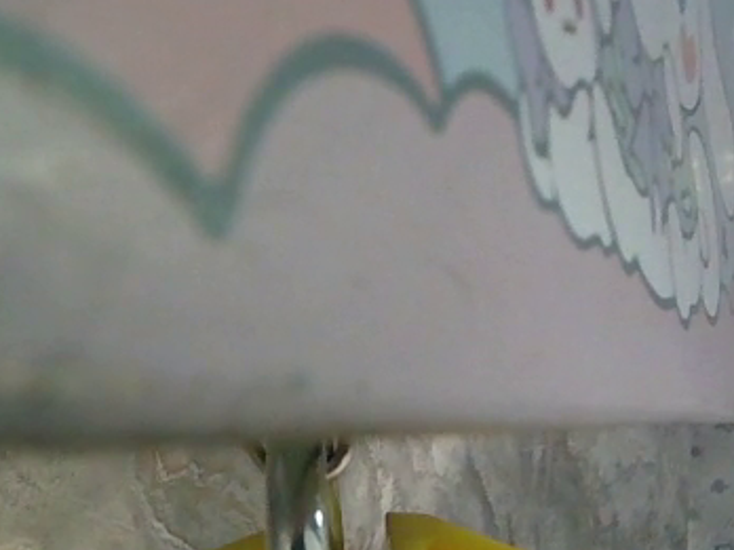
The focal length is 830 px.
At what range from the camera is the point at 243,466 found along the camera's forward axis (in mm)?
143

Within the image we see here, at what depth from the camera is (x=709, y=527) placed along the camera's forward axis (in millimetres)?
683

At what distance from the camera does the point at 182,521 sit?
130 millimetres

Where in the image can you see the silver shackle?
(298, 536)

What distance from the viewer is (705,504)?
0.69 metres

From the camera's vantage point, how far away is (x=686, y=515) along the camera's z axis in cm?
59.7

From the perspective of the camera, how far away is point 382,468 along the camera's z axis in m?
0.19

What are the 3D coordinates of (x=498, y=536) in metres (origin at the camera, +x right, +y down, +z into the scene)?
(0.040, 0.080, 0.257)

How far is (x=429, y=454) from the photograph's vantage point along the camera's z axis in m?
0.21

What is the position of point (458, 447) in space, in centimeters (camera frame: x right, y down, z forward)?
(2.5, 4.7, 22.9)

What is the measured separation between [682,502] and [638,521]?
0.16m

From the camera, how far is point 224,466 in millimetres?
139
